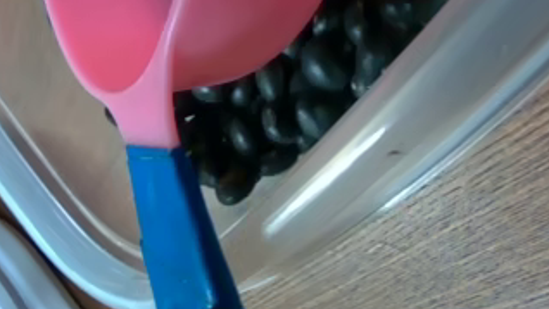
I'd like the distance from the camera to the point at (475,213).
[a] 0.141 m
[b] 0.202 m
a

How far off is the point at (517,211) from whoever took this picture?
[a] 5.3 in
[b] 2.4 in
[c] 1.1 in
a

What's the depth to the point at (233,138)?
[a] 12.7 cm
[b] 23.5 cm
a

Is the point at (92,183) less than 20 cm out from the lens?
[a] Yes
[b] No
b

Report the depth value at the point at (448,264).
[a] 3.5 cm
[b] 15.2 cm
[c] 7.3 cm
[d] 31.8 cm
b

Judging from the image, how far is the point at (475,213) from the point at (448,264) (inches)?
0.7 in

